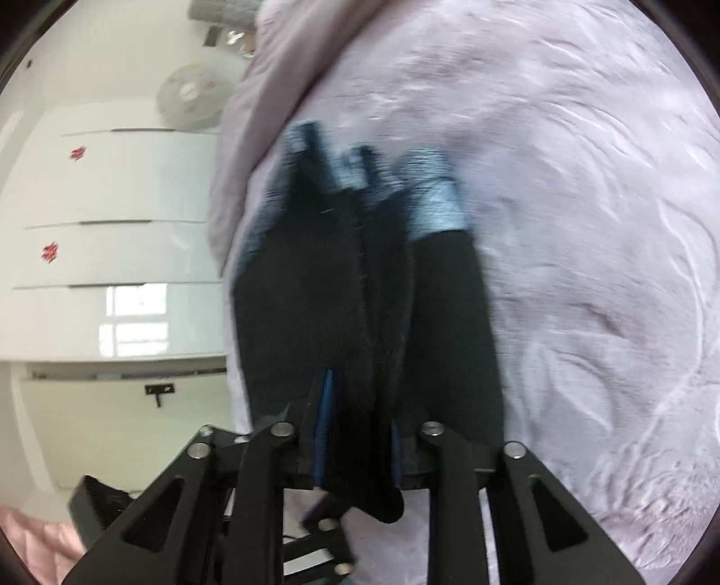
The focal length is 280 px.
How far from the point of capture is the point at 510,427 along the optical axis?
0.349 ft

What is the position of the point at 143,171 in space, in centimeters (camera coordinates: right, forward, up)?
(-129.5, 117.3, 83.2)

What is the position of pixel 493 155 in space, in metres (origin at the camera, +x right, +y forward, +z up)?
(0.069, 0.111, 0.076)

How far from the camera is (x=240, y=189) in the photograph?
0.447 metres

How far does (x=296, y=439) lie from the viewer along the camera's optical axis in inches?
2.91

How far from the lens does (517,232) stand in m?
0.107

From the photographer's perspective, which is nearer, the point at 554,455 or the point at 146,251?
the point at 554,455

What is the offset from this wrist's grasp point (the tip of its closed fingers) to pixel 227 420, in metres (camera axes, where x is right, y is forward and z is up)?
(-0.807, 1.384, -0.685)

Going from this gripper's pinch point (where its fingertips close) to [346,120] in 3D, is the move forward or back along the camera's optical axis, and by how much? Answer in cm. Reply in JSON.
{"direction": "forward", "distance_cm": 7.5}

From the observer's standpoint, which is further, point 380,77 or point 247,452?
point 380,77

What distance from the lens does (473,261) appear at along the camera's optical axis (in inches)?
4.25

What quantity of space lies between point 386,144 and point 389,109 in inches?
1.19

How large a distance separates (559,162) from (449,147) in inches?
2.53

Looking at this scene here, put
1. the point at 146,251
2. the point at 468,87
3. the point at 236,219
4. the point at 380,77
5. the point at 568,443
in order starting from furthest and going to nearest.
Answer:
the point at 146,251 > the point at 236,219 > the point at 380,77 > the point at 468,87 > the point at 568,443

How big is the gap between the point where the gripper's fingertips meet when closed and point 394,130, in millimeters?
161

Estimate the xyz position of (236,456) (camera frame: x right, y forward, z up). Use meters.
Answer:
(-0.035, 0.069, -0.045)

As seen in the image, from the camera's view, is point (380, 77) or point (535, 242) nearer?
point (535, 242)

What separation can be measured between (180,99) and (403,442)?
6.864ft

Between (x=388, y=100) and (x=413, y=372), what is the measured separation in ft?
0.604

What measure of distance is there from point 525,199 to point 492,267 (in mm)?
37

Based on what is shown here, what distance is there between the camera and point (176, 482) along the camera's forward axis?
5.2 centimetres

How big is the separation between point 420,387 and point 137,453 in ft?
6.180

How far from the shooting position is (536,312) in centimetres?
10.1

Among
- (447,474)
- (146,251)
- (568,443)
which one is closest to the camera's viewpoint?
(447,474)

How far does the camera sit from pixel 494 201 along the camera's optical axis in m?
0.115

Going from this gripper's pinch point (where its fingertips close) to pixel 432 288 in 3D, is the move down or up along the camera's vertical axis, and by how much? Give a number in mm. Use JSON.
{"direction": "up", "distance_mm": 44}

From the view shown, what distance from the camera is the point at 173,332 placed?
129.6 cm
